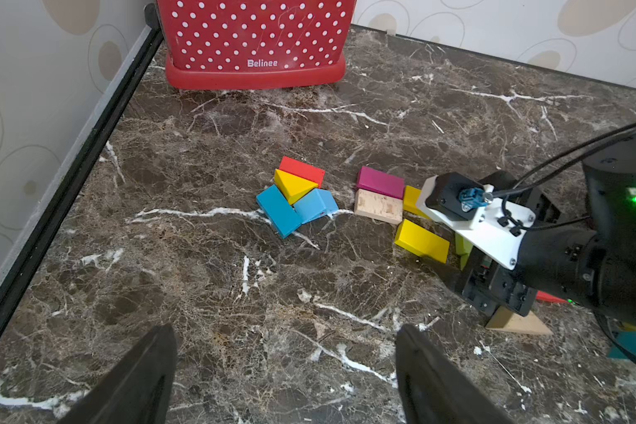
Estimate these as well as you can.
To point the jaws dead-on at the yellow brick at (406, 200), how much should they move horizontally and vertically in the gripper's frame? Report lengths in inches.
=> Right by 6.5 inches / down by 3.9 inches.
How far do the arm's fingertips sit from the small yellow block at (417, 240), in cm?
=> 30.3 centimetres.
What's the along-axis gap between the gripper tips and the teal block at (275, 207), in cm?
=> 23.6 centimetres.
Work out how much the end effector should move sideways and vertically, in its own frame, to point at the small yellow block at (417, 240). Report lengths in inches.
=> Right by 6.6 inches / down by 5.1 inches.
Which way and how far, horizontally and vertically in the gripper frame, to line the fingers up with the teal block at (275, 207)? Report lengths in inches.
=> Left by 0.3 inches / down by 3.8 inches.
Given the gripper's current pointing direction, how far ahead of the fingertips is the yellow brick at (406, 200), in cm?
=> 25.9 centimetres.
